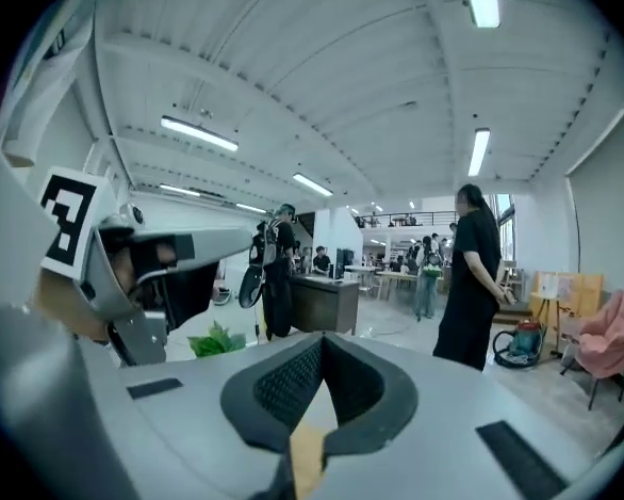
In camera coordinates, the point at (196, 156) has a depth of 2.58 m.
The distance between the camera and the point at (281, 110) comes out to 1.68 m.
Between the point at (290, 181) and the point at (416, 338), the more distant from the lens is the point at (290, 181).
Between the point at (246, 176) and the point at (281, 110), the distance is 2.41 m.
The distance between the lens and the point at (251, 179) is 3.95 m.
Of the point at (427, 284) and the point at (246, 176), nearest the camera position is the point at (427, 284).
